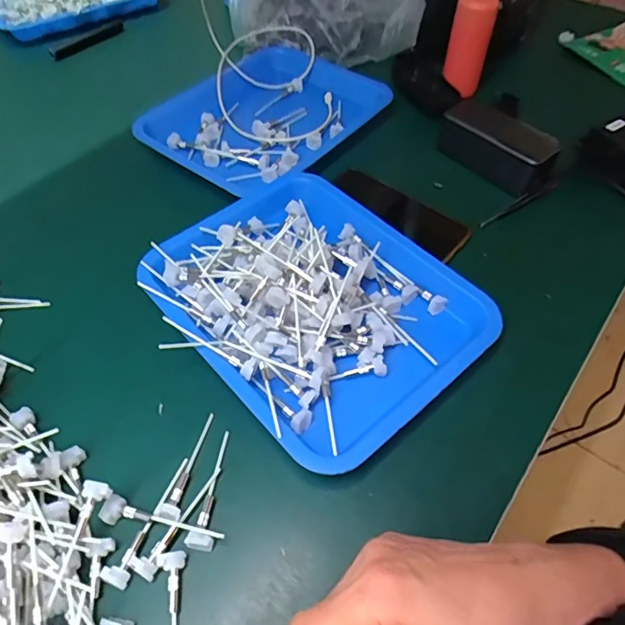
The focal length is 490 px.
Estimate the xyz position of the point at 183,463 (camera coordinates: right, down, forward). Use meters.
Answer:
(-0.098, 0.115, 0.376)

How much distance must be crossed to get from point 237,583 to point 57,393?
222 mm

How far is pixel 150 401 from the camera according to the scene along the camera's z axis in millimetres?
414

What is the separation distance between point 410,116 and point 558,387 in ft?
1.40

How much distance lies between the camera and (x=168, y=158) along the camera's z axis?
57.3 cm

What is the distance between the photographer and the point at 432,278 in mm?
466

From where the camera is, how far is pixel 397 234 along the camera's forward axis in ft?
1.58

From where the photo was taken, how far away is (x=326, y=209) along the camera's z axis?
20.81 inches

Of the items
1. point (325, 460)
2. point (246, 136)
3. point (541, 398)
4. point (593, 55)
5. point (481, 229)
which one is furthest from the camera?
point (593, 55)

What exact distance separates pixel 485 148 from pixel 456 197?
0.283 feet

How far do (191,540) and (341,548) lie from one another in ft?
0.34

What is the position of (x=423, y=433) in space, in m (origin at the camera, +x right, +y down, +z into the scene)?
(0.089, 0.097, 0.394)

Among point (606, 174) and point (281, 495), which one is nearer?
point (281, 495)

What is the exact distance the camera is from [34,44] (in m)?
0.81

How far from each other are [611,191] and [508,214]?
0.13 meters

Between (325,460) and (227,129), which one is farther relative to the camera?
(227,129)

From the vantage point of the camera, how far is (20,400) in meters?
0.41

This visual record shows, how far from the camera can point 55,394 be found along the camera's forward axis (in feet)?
1.38

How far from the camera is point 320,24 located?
702 mm

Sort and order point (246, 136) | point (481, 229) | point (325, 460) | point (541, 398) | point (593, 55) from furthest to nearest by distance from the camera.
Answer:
point (593, 55), point (246, 136), point (481, 229), point (541, 398), point (325, 460)

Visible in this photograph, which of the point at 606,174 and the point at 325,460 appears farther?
the point at 606,174

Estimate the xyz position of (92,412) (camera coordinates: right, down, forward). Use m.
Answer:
(-0.183, 0.083, 0.409)

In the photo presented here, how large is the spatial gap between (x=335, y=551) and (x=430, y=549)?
0.359 feet
